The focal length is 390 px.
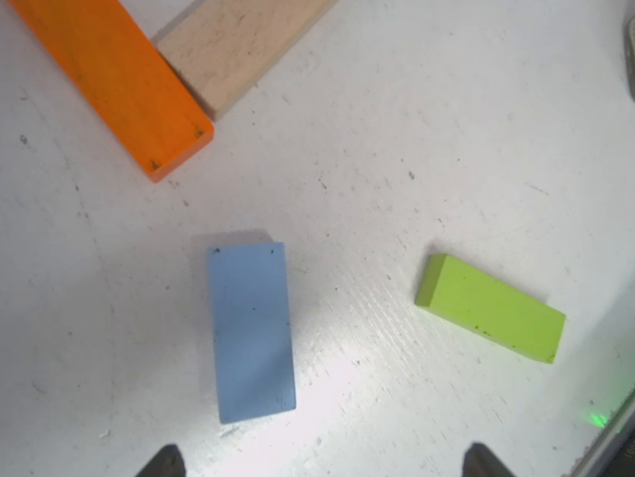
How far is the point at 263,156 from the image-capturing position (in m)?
0.156

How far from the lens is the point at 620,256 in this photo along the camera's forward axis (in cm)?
22.4

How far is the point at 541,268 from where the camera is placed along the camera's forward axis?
0.204 m

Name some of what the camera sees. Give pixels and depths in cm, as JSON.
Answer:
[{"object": "wooden block", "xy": [259, 9], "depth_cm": 14.9}, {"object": "pale blue block", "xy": [250, 333], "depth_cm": 14.7}, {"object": "orange block", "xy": [81, 34], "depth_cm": 12.2}]

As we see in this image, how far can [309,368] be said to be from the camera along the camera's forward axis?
0.162 m

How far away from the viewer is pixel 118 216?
13.8 centimetres

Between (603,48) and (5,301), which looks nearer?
(5,301)

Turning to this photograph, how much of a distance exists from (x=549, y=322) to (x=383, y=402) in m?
0.087

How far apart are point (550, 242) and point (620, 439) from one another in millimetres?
109

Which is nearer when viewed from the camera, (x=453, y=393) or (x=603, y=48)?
(x=453, y=393)

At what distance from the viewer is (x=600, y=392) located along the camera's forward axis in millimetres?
218

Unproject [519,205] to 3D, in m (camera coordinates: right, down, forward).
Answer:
(0.100, -0.016, 0.200)

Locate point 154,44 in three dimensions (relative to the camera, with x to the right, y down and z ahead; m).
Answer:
(-0.061, -0.068, 0.143)

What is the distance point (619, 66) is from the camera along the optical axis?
0.227 metres

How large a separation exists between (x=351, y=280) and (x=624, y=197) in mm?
171

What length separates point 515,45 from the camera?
20.1 cm

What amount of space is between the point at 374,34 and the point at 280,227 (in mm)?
92

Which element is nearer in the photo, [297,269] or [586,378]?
[297,269]
